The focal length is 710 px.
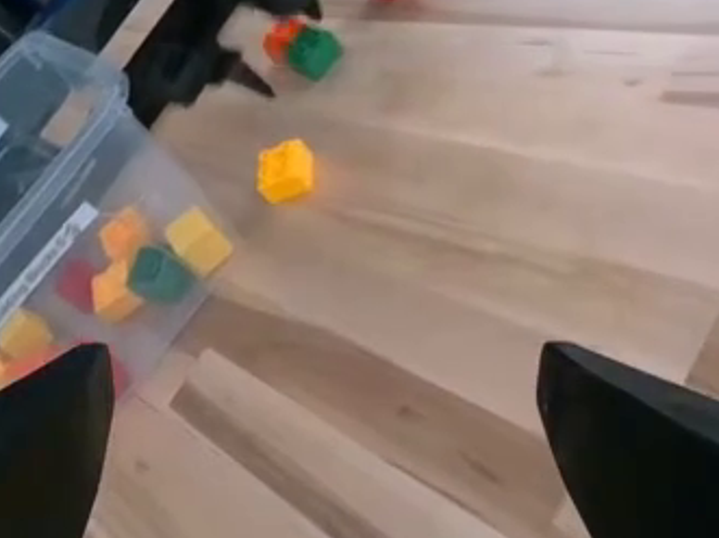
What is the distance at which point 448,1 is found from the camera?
0.49 meters

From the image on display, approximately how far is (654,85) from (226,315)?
27.3cm

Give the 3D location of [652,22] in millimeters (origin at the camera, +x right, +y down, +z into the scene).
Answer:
(156, -134, 400)

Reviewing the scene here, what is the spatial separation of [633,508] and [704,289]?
25.3 cm

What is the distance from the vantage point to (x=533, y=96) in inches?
16.32

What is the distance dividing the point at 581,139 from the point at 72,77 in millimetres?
323

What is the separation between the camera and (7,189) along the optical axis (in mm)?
488

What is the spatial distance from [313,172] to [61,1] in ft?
11.36

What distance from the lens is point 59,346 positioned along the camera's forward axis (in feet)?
1.27

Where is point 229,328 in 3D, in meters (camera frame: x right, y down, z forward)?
(-0.082, 0.037, 0.438)

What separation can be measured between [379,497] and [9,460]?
285 mm

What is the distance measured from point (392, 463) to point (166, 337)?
18.3 cm

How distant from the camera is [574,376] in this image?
10.1 centimetres

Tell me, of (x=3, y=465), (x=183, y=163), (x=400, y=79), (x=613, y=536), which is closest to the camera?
(x=3, y=465)

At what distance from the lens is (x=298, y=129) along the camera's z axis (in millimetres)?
506

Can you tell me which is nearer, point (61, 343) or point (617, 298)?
point (617, 298)

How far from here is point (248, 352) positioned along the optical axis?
422mm

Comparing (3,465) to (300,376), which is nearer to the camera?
(3,465)

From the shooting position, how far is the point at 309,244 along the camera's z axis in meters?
0.44

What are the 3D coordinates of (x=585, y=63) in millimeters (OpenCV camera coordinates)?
(124, -114, 408)

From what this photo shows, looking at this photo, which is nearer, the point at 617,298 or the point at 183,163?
the point at 617,298

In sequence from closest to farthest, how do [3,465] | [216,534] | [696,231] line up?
[3,465] < [696,231] < [216,534]

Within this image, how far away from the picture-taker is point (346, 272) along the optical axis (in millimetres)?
416
